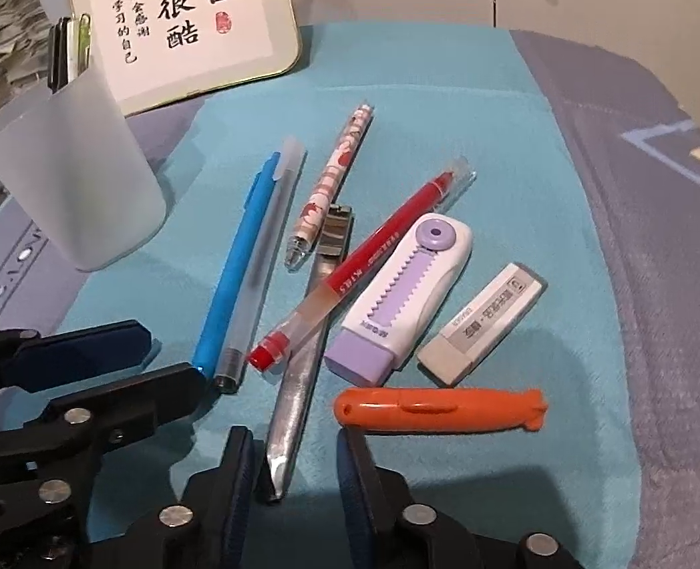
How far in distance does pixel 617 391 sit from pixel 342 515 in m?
0.105

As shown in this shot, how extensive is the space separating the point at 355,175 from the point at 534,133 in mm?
118

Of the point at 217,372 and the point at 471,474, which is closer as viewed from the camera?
the point at 471,474

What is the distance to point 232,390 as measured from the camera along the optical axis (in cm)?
13.7

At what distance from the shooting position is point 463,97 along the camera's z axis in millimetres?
252

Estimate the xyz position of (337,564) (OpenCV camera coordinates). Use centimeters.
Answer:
(-0.1, 8.0, 9.8)

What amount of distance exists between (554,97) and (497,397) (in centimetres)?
24.0

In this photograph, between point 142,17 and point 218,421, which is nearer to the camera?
point 218,421

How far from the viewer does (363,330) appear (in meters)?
0.134

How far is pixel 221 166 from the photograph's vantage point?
0.750 feet

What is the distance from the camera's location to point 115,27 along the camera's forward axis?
0.871ft

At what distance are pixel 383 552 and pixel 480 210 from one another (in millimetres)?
154

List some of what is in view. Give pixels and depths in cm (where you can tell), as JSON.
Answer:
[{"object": "teal cloth", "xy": [462, 95], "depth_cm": 25.4}, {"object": "frosted clear pen", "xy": [258, 269]}]

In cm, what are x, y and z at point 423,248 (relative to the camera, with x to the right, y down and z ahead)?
(2.8, -1.4, 15.3)

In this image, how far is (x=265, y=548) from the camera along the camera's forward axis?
0.102 metres

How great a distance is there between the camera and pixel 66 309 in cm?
17.3

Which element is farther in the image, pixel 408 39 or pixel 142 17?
pixel 408 39

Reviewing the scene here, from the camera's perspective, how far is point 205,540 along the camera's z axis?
0.211ft
